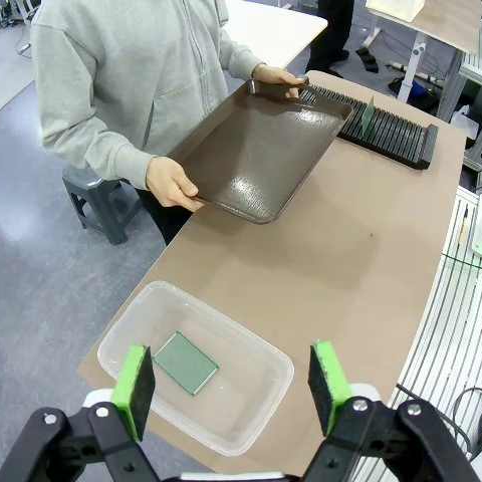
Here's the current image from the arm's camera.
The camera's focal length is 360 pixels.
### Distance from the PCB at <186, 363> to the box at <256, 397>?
15.7 cm

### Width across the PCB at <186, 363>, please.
8.3 cm

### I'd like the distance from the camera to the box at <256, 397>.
66.6 cm

